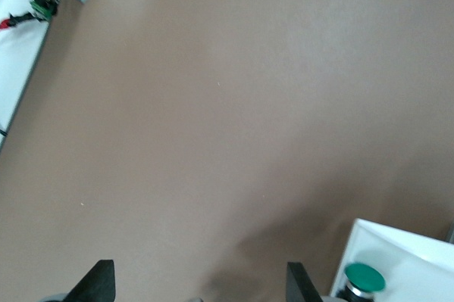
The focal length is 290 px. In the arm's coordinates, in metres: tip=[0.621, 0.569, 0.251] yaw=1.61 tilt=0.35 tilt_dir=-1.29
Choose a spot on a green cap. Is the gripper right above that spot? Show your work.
Green cap: pixel (365, 278)
Where the gripper would land: (275, 172)
Offset right in the picture ≈ 0.110 m
Offset up in the picture ≈ -0.088 m
Picture right, in the arm's axes = (cos(yaw), sin(yaw)) = (cos(1.61), sin(1.61)) = (-0.039, 0.999)
Picture up, in the arm's axes = (-sin(yaw), cos(yaw)) = (-0.999, -0.039)
Move = offset right × picture right + offset up × picture up = 0.110 × (-0.039, 0.999) + (-0.088) × (-0.999, -0.039) = (0.084, 0.113) m
New position = tip + move = (0.621, 0.569) + (0.084, 0.113) = (0.705, 0.682) m
Length of the move = √(0.084² + 0.113²) = 0.141 m
Lined up (within 0.02 m)? 0.141 ≥ 0.02, so no
